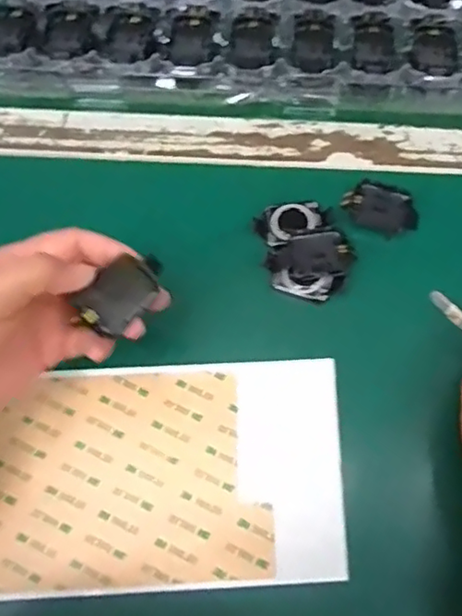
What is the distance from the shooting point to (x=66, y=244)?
0.327 meters

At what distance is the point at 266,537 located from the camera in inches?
13.86

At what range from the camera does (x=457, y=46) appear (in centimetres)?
40.8

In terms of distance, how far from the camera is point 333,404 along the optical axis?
36.8cm

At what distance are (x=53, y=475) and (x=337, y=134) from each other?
29.8 cm

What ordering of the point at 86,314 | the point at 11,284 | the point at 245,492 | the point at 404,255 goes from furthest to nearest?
1. the point at 404,255
2. the point at 245,492
3. the point at 86,314
4. the point at 11,284

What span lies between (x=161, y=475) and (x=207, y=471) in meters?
0.026

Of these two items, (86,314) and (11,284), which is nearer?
(11,284)

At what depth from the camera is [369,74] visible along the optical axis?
0.413 m

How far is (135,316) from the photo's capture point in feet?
1.079

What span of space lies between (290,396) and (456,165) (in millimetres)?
209

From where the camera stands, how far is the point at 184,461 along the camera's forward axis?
36.9cm

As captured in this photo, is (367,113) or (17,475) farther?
(367,113)

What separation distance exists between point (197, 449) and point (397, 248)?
7.35 inches

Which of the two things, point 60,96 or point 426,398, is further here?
point 60,96

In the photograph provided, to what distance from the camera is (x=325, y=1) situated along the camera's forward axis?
435 millimetres

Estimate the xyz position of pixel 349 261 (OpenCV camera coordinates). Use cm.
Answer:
(8.2, -3.2, 39.2)

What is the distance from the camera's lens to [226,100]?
0.433 m

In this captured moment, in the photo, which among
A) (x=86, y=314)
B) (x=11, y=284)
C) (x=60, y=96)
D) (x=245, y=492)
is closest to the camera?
(x=11, y=284)

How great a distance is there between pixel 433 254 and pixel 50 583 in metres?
0.305

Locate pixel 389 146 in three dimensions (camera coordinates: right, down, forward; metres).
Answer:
(0.120, -0.122, 0.423)

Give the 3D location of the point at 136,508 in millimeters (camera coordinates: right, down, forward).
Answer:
(-53, 115, 364)

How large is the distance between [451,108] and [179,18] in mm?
219
